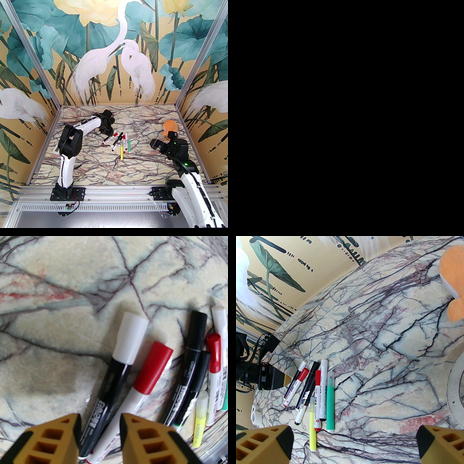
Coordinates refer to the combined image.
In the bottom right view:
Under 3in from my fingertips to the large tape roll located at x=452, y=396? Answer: no
